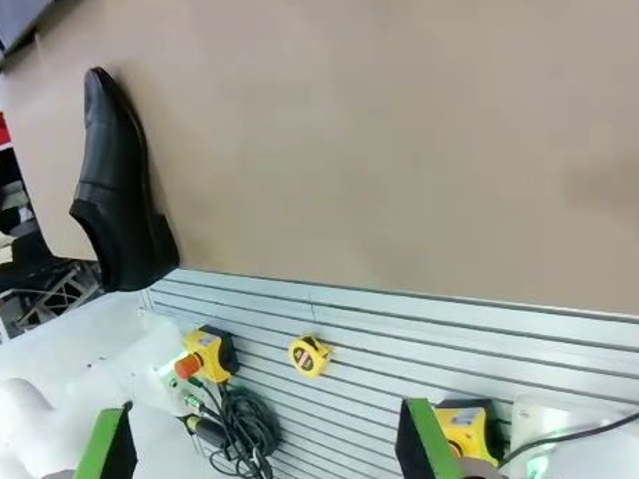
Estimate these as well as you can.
(1) Would pushing the yellow tape measure to the right, as seen from the camera, move it toward the shoe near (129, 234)? Return JSON.
Solution: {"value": "no"}
(2) If the yellow tape measure were stacked directly on top of the shoe, which way would the yellow tape measure have to shift sideways in the image: right or left? Return JSON.
Solution: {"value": "left"}
